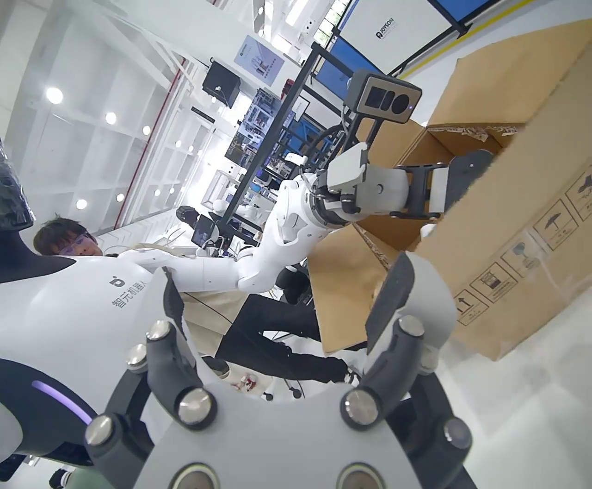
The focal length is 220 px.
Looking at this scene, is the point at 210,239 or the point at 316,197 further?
the point at 210,239

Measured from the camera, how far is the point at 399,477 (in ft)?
0.155

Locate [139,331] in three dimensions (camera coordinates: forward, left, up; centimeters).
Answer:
(8.3, 5.8, -3.5)

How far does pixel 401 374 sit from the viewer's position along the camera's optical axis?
0.065 m

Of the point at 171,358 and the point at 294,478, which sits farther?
the point at 171,358

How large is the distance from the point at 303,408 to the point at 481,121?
0.413 meters

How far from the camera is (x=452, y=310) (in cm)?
7.8

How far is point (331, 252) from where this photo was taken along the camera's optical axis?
0.448 meters

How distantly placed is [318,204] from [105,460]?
0.260 meters

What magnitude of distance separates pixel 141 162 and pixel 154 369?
5734 millimetres

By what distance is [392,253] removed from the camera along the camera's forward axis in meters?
0.477

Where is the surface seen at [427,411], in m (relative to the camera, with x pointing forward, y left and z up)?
(0.068, -0.042, -0.054)

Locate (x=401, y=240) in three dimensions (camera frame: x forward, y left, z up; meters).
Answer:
(0.528, -0.257, -0.001)

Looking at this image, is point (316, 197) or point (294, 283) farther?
point (294, 283)

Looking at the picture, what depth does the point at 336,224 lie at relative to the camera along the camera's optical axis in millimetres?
301

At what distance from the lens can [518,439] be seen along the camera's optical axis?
0.226 metres

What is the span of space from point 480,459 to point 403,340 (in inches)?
13.90

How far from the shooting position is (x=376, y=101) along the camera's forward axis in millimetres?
217

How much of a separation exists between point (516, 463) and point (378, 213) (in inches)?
12.69

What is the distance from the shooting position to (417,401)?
72mm

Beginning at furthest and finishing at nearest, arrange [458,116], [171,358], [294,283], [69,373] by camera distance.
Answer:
[294,283]
[458,116]
[69,373]
[171,358]

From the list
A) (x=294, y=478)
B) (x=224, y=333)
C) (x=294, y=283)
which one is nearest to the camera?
(x=294, y=478)

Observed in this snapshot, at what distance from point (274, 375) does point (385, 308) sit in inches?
45.92
